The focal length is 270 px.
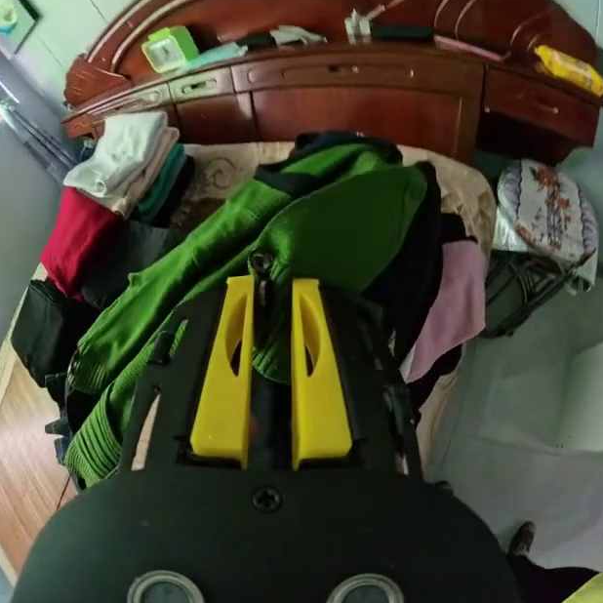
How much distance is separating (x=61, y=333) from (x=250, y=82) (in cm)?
95.4

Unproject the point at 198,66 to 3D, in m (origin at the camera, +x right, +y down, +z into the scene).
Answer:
(-0.310, -0.755, 0.643)

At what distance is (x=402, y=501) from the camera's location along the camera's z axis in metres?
0.049

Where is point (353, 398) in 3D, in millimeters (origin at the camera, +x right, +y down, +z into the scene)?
(15, 28, 76)

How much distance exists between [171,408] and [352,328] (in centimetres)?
6.4

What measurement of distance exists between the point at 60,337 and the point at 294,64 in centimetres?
104.1

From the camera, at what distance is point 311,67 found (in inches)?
23.31

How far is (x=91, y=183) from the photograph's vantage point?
1.869ft

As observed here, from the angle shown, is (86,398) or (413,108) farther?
(413,108)

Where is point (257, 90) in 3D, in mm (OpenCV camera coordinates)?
(-120, -650, 688)

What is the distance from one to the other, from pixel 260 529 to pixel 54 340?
92.5cm

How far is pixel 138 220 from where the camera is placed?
0.624 meters

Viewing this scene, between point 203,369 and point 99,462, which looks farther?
point 99,462

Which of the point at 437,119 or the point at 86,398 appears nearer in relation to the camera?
the point at 86,398

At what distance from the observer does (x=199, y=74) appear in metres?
0.666

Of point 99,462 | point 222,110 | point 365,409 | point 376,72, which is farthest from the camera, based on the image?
point 222,110

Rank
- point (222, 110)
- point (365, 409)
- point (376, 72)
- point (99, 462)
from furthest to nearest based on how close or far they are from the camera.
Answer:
1. point (222, 110)
2. point (376, 72)
3. point (99, 462)
4. point (365, 409)

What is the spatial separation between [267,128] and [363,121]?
321 millimetres

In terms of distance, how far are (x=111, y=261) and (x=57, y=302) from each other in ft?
0.864

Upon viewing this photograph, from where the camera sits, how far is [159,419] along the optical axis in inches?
2.49

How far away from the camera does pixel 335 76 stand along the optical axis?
0.600 metres

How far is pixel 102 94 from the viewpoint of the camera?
87.2 centimetres

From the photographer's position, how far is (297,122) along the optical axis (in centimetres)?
75.9
